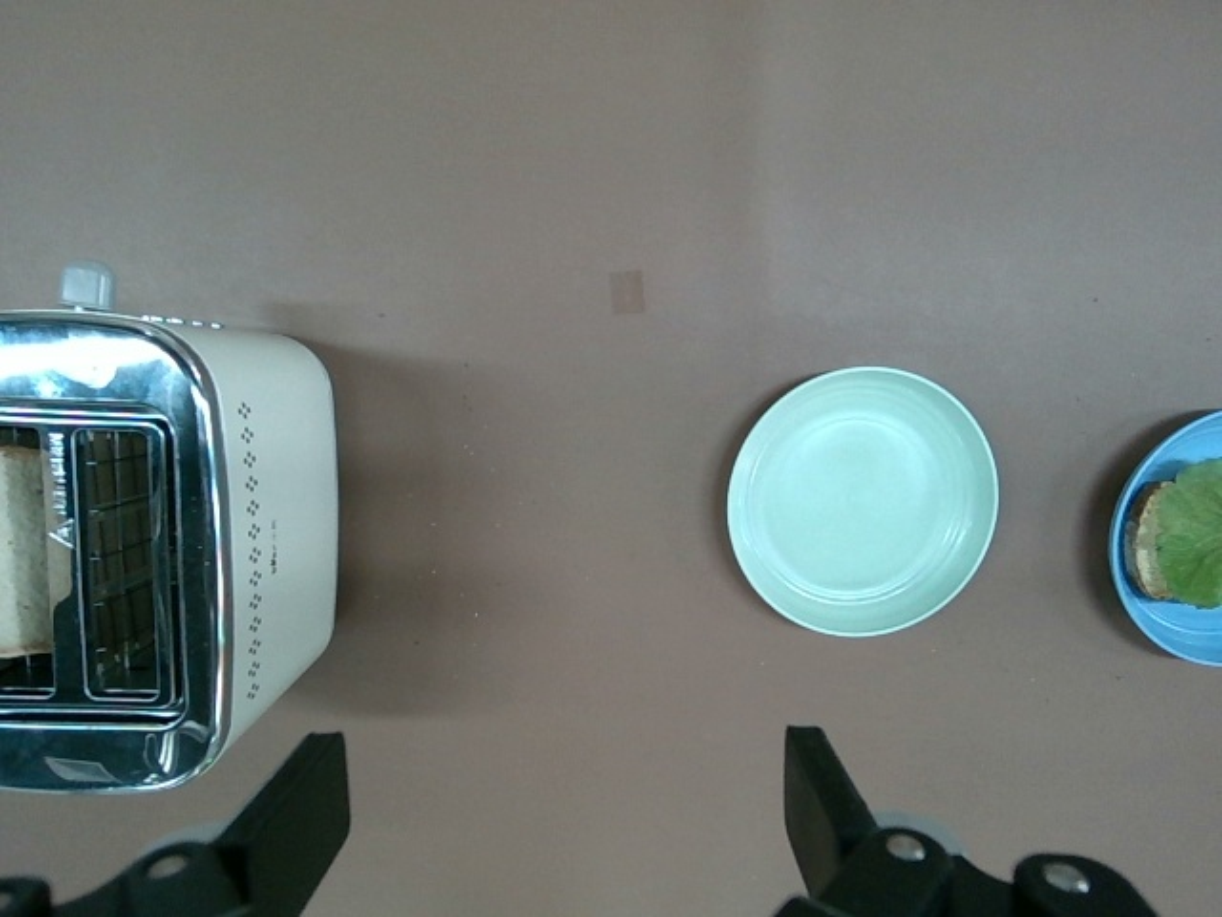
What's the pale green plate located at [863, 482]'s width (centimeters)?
19.8 centimeters
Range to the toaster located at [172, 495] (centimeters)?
36.3 centimeters
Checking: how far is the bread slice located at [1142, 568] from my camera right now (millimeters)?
553 millimeters
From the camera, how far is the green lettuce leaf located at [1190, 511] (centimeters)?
53.6 centimeters
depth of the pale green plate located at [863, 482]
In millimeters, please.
550 millimeters
